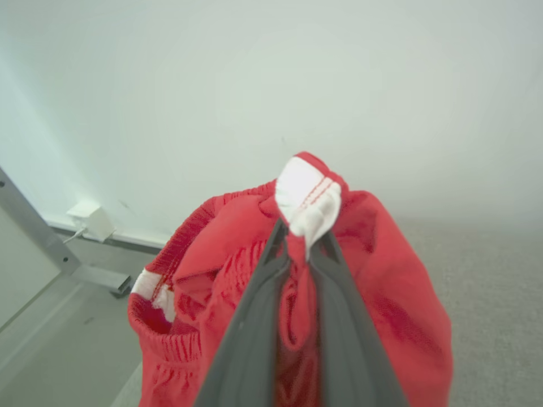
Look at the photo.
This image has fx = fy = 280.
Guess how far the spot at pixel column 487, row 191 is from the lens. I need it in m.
The image puts the spot at pixel column 487, row 191 at a depth of 0.355 m.
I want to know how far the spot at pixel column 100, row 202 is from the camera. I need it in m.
From where the picture was taken, the spot at pixel column 100, row 202 is about 0.708 m away.
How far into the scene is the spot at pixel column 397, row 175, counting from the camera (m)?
From the viewpoint of this photo, the spot at pixel column 397, row 175 is 0.395 m away.
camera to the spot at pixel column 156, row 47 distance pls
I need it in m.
Looking through the camera, the spot at pixel column 156, row 47 is about 0.451 m away.
